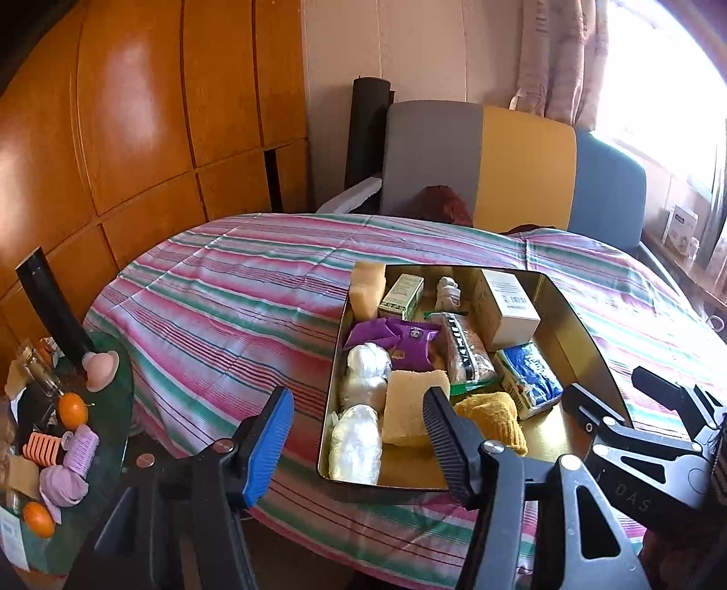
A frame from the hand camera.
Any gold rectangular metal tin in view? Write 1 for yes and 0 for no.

1

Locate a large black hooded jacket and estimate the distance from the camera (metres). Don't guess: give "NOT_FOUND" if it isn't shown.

NOT_FOUND

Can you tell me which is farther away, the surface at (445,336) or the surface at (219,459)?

The surface at (445,336).

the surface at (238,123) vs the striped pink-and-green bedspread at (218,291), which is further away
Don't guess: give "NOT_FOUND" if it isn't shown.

The surface at (238,123).

